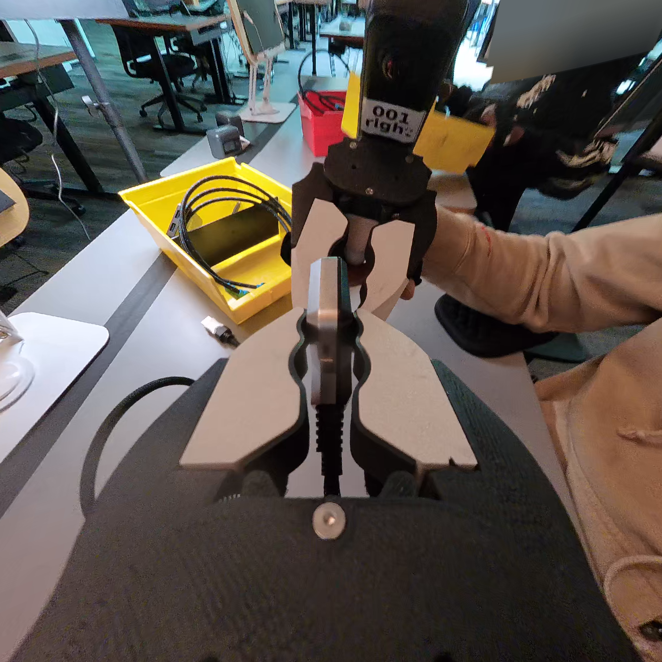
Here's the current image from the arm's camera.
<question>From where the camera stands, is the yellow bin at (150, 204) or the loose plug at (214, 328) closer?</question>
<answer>The loose plug is in front.</answer>
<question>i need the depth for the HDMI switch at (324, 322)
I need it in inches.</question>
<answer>Maybe 4 inches.</answer>
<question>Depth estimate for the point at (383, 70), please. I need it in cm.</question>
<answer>I'd say 14 centimeters.</answer>
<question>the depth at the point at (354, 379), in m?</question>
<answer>The camera is 0.35 meters from the point at (354, 379).</answer>
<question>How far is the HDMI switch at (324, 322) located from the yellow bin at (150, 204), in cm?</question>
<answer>~52 centimeters</answer>
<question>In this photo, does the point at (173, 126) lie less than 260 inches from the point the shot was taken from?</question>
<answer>Yes</answer>
